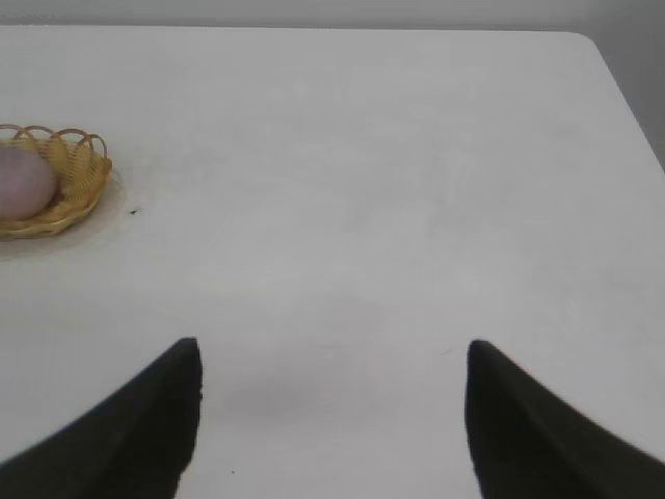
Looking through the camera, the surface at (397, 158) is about 49.1 cm away.
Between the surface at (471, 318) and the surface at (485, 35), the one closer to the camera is the surface at (471, 318).
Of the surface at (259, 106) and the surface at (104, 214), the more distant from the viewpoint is the surface at (259, 106).
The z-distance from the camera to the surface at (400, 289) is 39.6 cm.
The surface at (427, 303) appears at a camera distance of 38.8 cm.
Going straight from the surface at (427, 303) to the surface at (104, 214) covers 27.9 cm.
